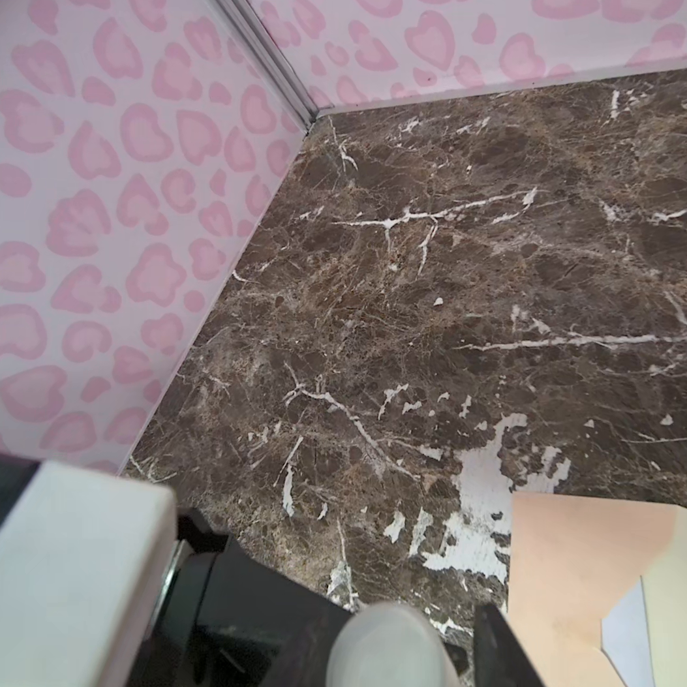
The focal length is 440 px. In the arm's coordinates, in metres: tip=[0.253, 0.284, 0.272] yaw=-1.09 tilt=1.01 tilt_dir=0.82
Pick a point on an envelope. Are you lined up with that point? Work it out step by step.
Envelope: pixel (633, 566)
Spot straight below the gripper: (573, 578)
Gap right in the picture ≈ 0.039 m
Gap up in the picture ≈ 0.006 m
Picture right, in the arm's axes = (cos(yaw), sin(yaw)) = (cos(-1.09), sin(-1.09)) = (0.462, -0.887)
Picture up, in the arm's axes = (-sin(yaw), cos(yaw)) = (0.887, 0.462)
Move = gap right × picture right + gap up × picture up = 0.039 × (0.462, -0.887) + 0.006 × (0.887, 0.462) = (0.023, -0.032) m
New position = tip + move = (0.253, 0.284) + (0.023, -0.032) = (0.276, 0.252) m
Length of the move = √(0.023² + (-0.032)²) = 0.039 m
Lined up (within 0.02 m)? 0.039 ≥ 0.02, so no
